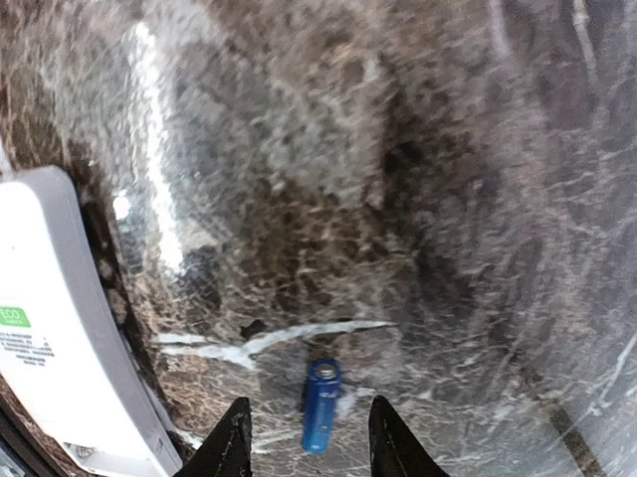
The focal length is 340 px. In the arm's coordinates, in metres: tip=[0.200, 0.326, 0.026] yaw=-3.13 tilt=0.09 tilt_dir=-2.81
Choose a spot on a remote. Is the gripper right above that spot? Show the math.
Remote: pixel (50, 339)
Where the gripper would land: (307, 386)
Error right in the image ≈ -0.072 m
Error up in the image ≈ 0.031 m
Image right, in the arm's axes = (cos(yaw), sin(yaw)) = (cos(-3.13), sin(-3.13)) = (-1.000, -0.012)
Image up, in the arm's axes = (-sin(yaw), cos(yaw)) = (0.012, -1.000)
Move = error right × image right + error up × image up = -0.072 × (-1.000, -0.012) + 0.031 × (0.012, -1.000) = (0.072, -0.030) m
New position = tip + move = (0.200, 0.326) + (0.072, -0.030) = (0.272, 0.296) m
Distance to move = √(0.072² + (-0.030)²) = 0.078 m
Lined up (within 0.02 m)? 0.078 ≥ 0.02, so no
